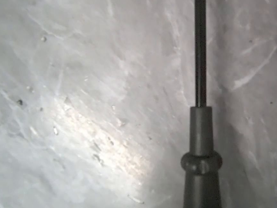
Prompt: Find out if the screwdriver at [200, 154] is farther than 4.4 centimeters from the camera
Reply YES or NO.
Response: YES

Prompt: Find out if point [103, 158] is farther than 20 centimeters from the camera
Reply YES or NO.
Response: NO

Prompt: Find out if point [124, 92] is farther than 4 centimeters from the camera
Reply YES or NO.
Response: YES

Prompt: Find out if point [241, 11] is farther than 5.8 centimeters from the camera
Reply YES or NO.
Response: YES

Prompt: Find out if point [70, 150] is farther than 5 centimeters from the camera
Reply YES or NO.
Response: YES

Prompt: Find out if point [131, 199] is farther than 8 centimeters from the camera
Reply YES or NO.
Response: YES

